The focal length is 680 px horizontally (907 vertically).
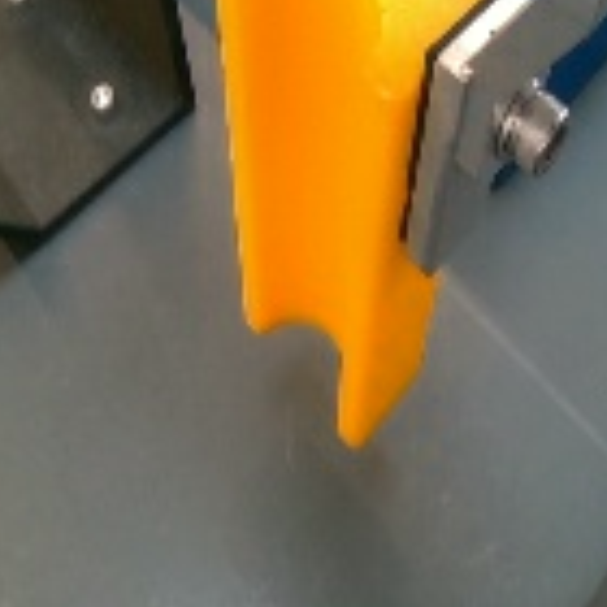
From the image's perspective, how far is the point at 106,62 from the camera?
0.298 m

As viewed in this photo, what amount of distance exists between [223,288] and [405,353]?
99 mm

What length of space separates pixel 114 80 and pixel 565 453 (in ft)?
0.699

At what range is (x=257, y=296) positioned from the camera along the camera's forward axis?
189 mm

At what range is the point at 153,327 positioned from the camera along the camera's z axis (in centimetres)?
25.1

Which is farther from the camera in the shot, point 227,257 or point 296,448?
point 227,257

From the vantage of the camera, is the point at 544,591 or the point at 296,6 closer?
the point at 296,6

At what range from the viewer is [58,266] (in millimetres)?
264

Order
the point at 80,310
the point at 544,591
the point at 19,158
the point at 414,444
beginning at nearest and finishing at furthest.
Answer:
the point at 544,591 → the point at 414,444 → the point at 80,310 → the point at 19,158

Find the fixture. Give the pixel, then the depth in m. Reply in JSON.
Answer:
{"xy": [2, 58], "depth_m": 0.303}

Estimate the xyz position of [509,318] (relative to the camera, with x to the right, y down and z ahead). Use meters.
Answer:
(0.074, 0.004, 0.244)

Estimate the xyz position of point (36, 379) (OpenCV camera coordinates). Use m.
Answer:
(-0.096, 0.020, 0.244)

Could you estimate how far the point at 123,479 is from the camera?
8.96 inches

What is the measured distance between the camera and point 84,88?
11.52 inches

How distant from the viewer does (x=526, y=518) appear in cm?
21.6

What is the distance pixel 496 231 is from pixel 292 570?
4.81 inches

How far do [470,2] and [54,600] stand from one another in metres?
0.180

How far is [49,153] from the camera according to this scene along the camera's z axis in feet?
0.915
